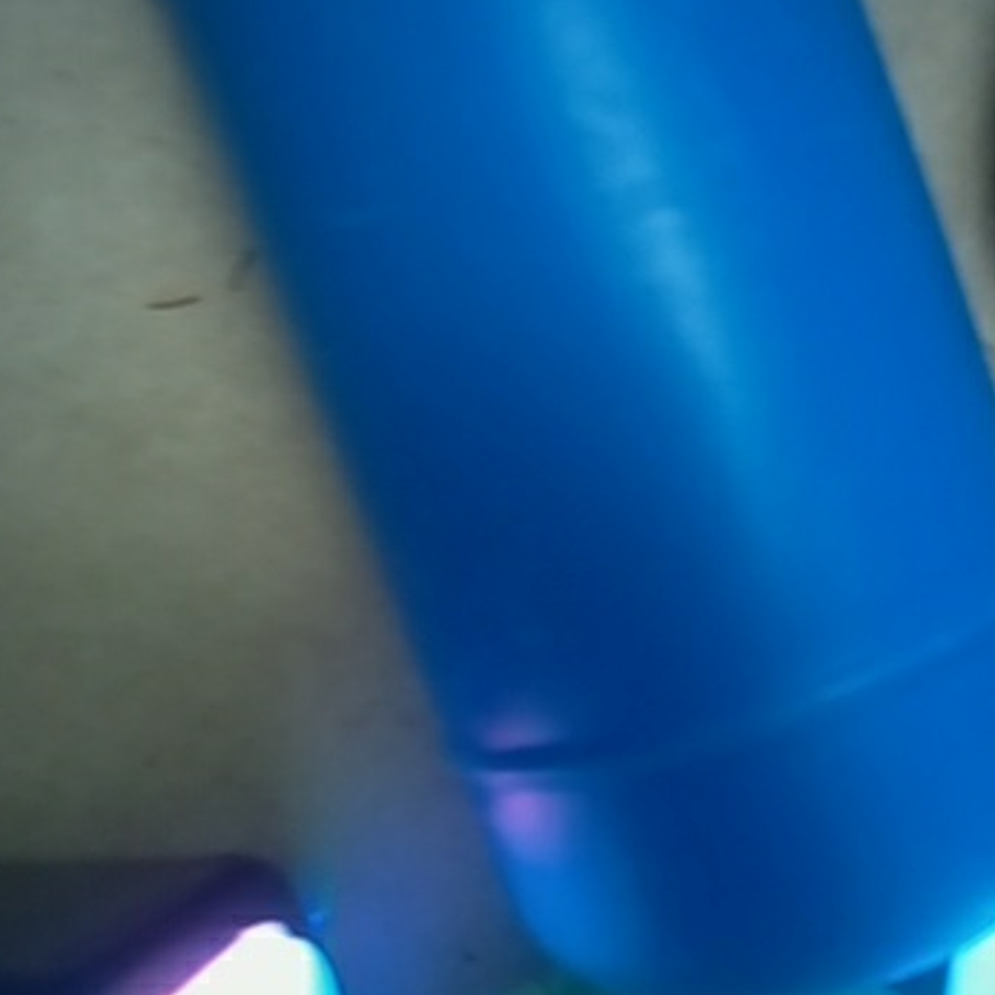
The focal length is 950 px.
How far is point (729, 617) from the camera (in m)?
0.036
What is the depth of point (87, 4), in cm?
5.2
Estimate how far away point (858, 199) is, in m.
0.037
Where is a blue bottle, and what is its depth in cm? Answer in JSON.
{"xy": [566, 139], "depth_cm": 3.4}
